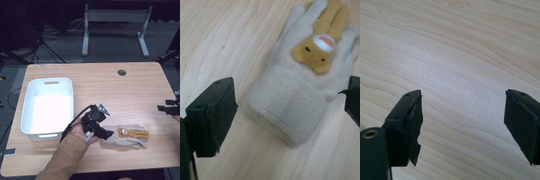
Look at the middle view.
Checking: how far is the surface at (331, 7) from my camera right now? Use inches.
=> 8.1 inches
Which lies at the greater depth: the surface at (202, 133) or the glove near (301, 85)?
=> the glove near (301, 85)
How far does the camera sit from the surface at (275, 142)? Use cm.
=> 17.7 centimeters
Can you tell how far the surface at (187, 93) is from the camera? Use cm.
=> 18.4 centimeters
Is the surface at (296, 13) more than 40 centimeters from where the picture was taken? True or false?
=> false
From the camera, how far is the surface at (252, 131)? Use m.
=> 0.178 meters
